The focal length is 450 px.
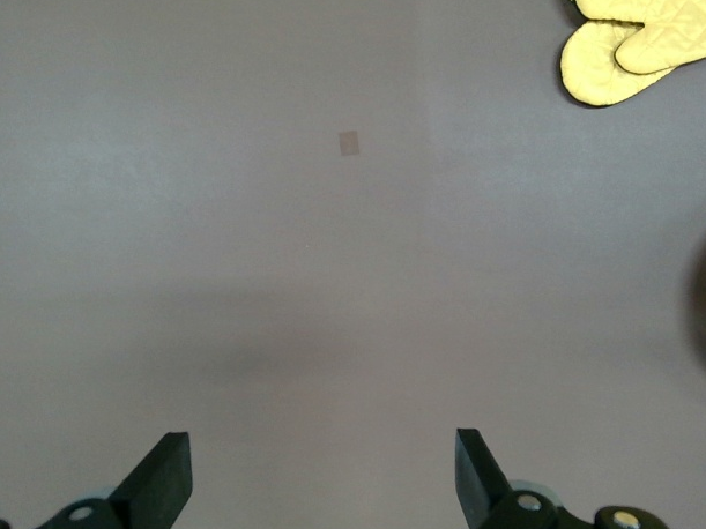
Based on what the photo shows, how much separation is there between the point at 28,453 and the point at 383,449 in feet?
1.752

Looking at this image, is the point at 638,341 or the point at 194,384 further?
the point at 194,384

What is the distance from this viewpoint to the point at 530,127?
1.813 ft

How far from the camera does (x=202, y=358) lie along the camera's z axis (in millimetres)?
625

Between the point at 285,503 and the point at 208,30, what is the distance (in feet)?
2.147

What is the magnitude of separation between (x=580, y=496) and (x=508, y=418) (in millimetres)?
148

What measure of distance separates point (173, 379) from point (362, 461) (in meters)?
0.290

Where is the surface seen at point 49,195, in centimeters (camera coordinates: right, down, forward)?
(-42.1, -9.5, 61.7)

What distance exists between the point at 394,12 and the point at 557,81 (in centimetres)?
21.7

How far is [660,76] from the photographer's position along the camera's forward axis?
20.56 inches

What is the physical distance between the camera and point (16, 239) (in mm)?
628

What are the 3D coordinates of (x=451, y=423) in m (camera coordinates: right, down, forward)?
(0.133, 0.216, 0.604)

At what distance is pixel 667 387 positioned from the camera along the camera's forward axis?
574 millimetres

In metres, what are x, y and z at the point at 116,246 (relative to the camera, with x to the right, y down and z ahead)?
(-0.328, -0.025, 0.617)

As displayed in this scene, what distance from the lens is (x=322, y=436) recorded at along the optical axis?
2.042 feet

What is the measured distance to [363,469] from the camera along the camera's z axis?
0.623 meters

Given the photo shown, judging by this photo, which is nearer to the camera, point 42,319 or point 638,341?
point 638,341

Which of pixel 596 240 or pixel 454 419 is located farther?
pixel 454 419

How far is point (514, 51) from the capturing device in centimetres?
54.5

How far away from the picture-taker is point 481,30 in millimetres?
545

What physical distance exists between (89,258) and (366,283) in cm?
38.9
